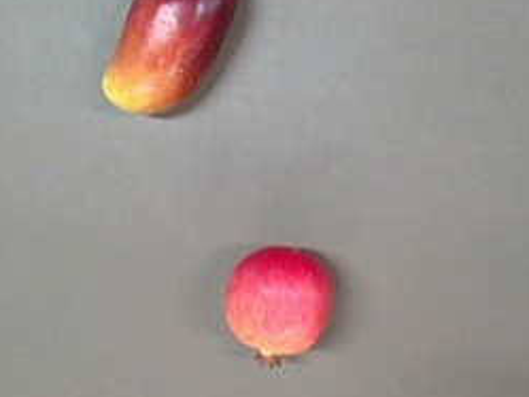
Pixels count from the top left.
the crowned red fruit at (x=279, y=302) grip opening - 7.8 cm
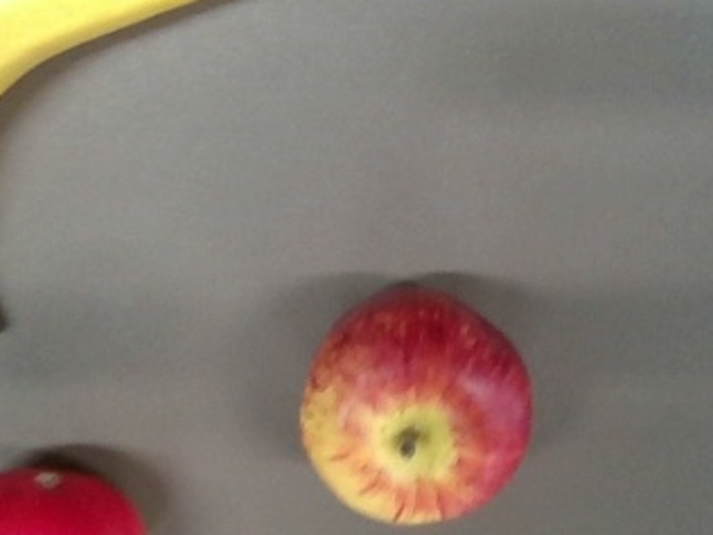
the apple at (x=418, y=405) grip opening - 7.2 cm
